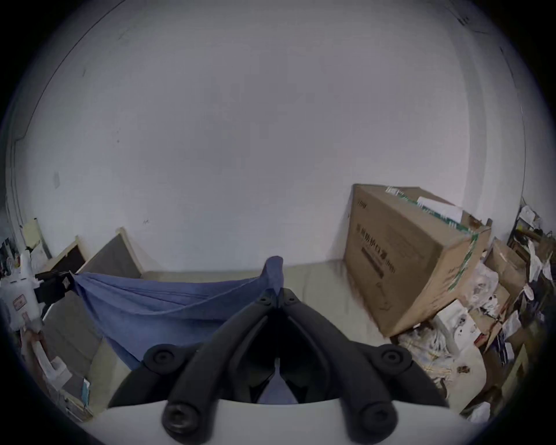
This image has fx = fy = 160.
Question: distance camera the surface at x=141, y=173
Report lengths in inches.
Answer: 27.5 inches

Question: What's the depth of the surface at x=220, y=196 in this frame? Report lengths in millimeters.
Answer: 806 millimeters

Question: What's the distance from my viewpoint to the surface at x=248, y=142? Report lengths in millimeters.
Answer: 704 millimeters

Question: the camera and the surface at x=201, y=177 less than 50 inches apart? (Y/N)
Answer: Y

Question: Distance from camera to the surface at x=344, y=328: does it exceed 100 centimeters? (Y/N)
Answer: N

